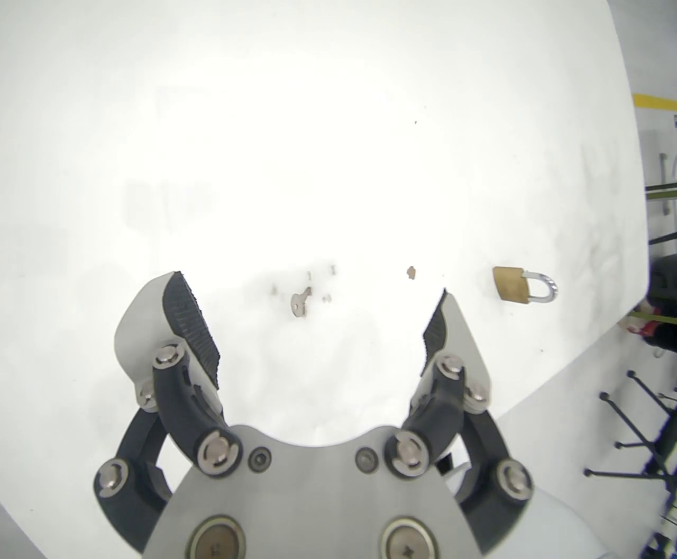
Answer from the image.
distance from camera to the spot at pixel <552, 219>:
13.1 in
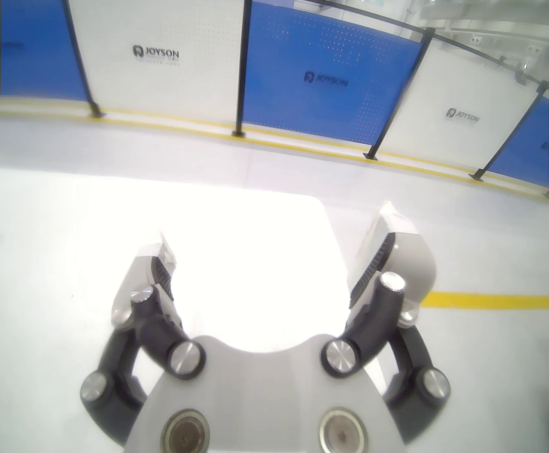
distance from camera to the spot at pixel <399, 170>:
82.0 in
